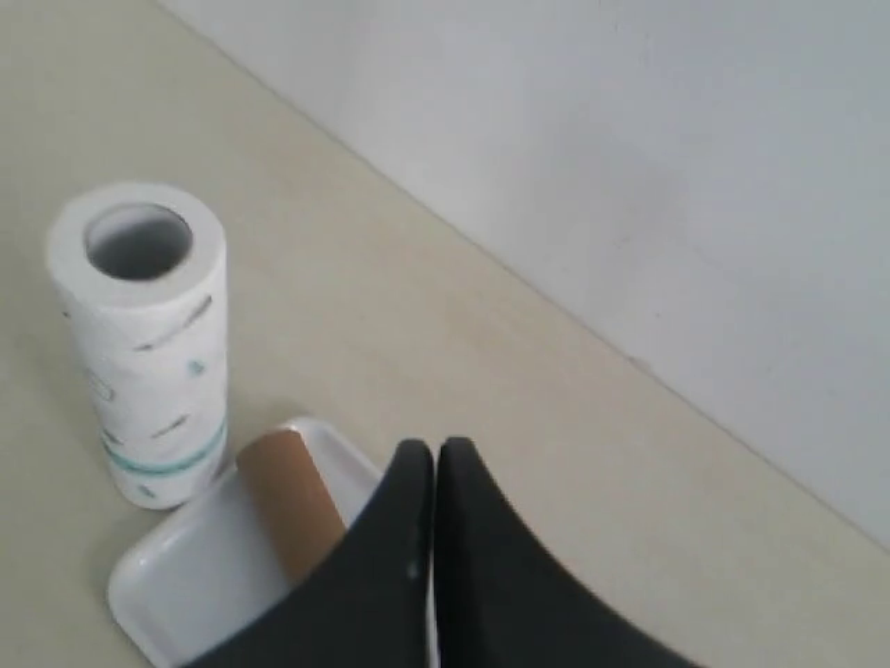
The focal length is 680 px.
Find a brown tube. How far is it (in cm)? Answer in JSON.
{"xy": [295, 507], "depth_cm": 47.2}
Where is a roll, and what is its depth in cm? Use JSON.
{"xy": [134, 249], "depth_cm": 36.4}
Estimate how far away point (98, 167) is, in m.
0.706
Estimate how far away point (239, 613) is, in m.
0.471
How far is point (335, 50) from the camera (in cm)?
72.1
